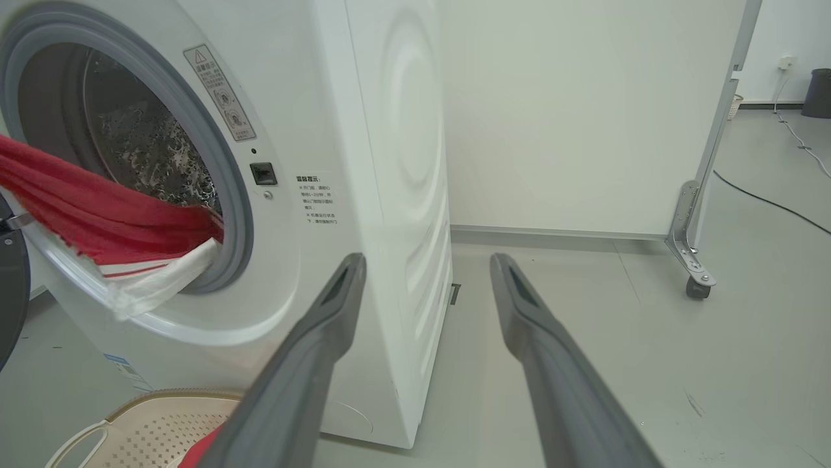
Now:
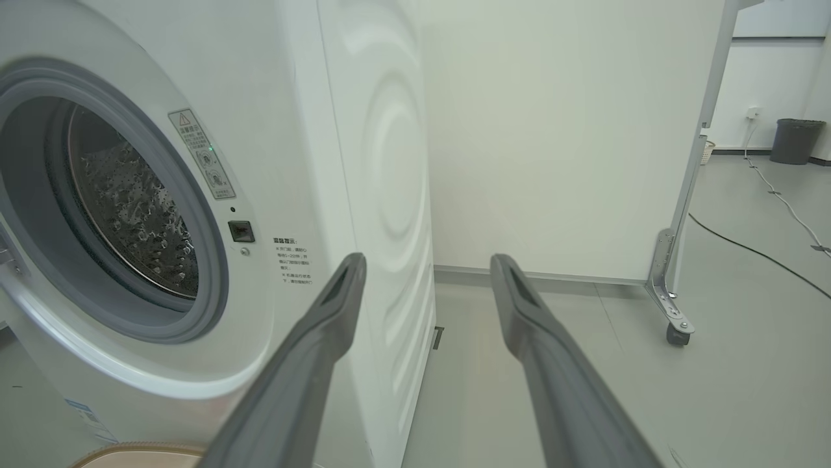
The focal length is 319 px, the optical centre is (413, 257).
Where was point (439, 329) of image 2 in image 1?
[456, 286]
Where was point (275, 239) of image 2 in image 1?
[298, 178]
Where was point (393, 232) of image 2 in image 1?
[412, 181]
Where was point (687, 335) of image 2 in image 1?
[707, 288]
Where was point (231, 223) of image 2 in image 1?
[252, 166]
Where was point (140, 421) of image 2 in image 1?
[174, 371]
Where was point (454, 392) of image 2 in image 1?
[471, 345]
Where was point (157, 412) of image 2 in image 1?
[190, 361]
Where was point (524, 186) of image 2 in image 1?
[543, 138]
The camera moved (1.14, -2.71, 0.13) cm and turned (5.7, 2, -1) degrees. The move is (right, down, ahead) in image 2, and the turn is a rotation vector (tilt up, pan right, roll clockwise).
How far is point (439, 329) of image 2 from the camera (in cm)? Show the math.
In image 1: (456, 286)
Lens distortion: small
Without the rotation = (456, 286) rotated by (-5.7, -2, 1) degrees = (444, 319)
Parallax in y = 319 - 329 = -10 px
Pixels from centre = 319 - 257 = 62 px
Depth = (focal length * move down - pixels from centre * move ahead) / parallax = (319 * (-2.71) - 62 * 0.13) / (-10) = (-864.49 - 8.06) / (-10) = -872.55 / (-10) = 87.3 cm
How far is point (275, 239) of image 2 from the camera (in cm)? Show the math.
In image 1: (298, 178)
Lens distortion: small
Without the rotation = (298, 178) rotated by (-5.7, -2, 1) degrees = (289, 208)
Parallax in y = 208 - 239 = -31 px
Pixels from centre = 208 - 257 = -49 px
Depth = (focal length * move down - pixels from centre * move ahead) / parallax = (319 * (-2.71) - (-49) * 0.13) / (-31) = (-864.49 - (-6.37)) / (-31) = -858.12 / (-31) = 27.7 cm
